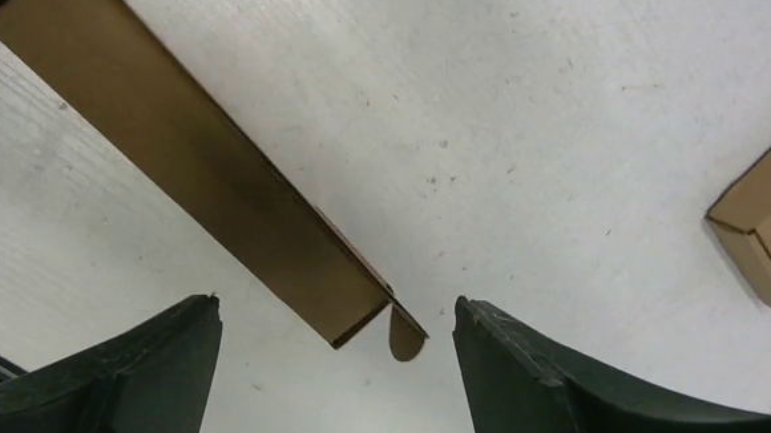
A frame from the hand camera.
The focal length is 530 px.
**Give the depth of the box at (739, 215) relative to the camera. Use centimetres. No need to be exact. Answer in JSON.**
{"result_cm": 27}

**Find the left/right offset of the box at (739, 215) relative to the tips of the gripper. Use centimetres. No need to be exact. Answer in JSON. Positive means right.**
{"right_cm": 21}

